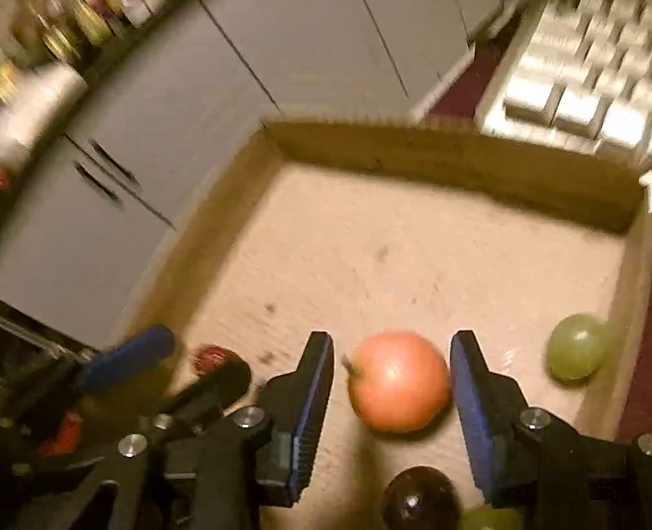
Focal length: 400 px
- What depth does the camera see the orange at (centimeters)? Not visible? Then just say missing.
= 12.1
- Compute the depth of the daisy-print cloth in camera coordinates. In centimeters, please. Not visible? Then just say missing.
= missing
